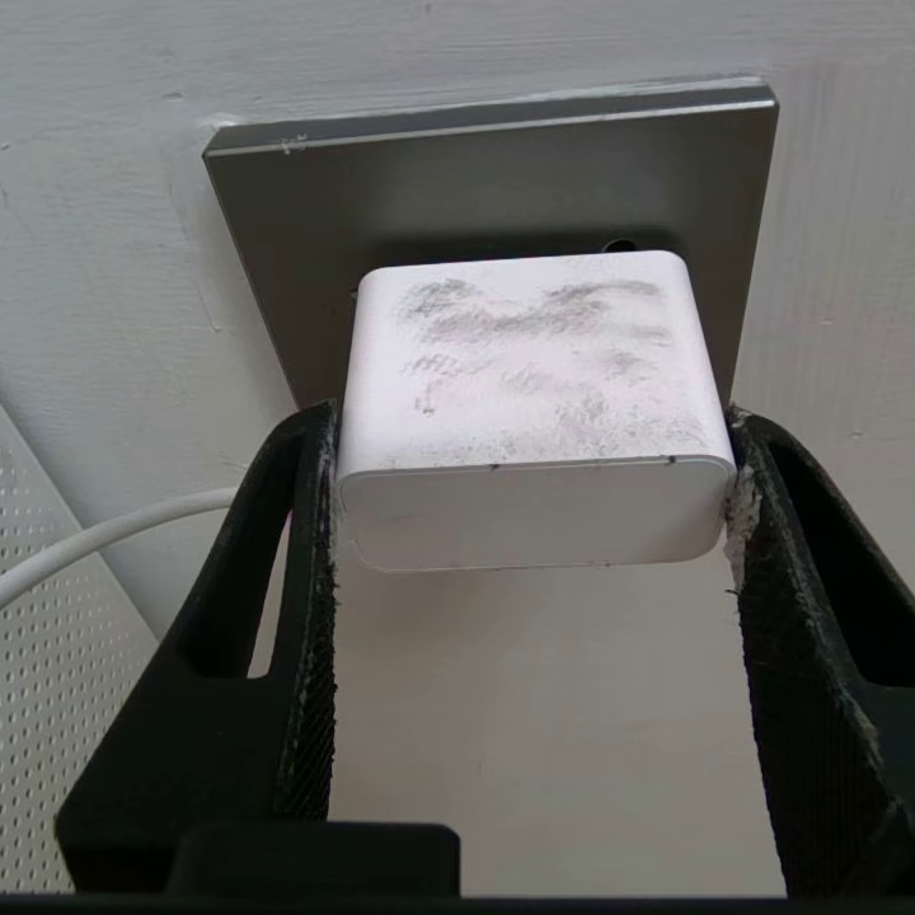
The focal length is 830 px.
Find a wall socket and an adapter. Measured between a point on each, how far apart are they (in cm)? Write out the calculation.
Wall socket: pixel (491, 179), depth ≈ 12.8 cm
Adapter: pixel (533, 407), depth ≈ 12.0 cm
Difference in the image plane ≈ 3.6 cm
Depth difference = 12.8 - 12.0 = 0.8 cm
Straight-line distance = √(difference in the image plane² + depth difference²) = √(3.6² + 0.8²) = 3.7 cm
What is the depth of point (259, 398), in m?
0.18
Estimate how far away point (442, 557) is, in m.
0.13
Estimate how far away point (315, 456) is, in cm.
11.8
